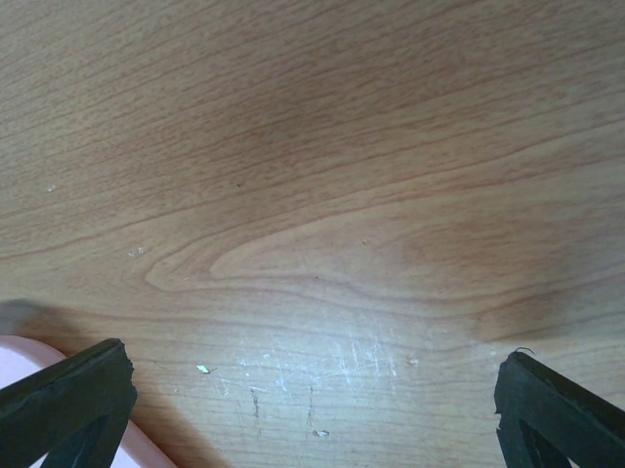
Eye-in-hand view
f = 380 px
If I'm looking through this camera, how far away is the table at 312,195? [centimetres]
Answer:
10.9 centimetres.
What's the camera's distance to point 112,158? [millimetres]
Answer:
It's 123 millimetres away.
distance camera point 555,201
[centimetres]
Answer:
9.3 centimetres or so.
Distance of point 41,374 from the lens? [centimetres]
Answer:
7.5 centimetres from the camera.
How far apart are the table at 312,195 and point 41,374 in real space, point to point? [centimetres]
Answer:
Around 7.4 centimetres.
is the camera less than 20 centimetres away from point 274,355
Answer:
Yes
